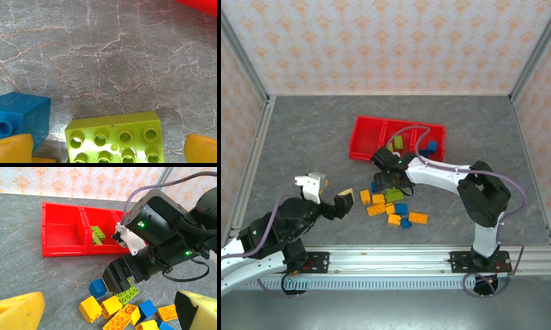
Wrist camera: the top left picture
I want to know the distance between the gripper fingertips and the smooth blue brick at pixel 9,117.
5.9 cm
